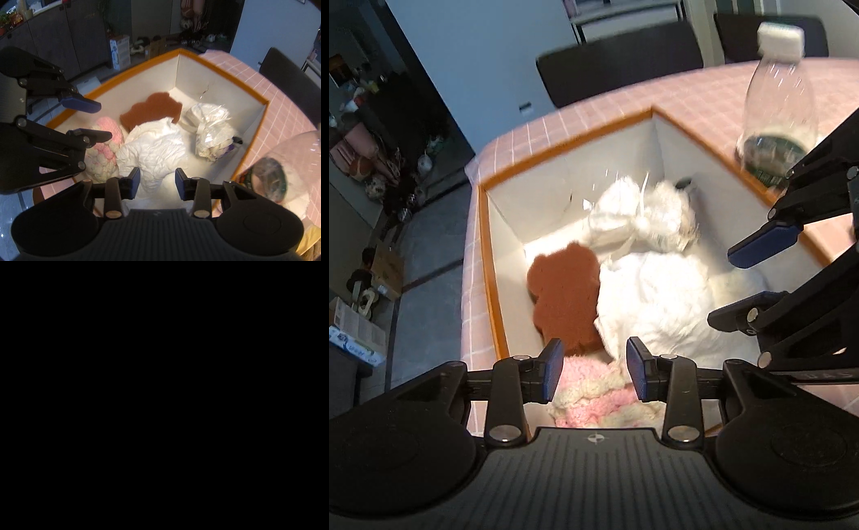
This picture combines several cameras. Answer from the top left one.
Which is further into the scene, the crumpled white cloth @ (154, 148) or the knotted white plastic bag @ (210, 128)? The knotted white plastic bag
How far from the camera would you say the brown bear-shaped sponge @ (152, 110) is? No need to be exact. 0.3 m
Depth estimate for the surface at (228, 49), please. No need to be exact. 2.3 m
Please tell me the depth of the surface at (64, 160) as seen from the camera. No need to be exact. 0.1 m
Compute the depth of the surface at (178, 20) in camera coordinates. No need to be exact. 2.1 m
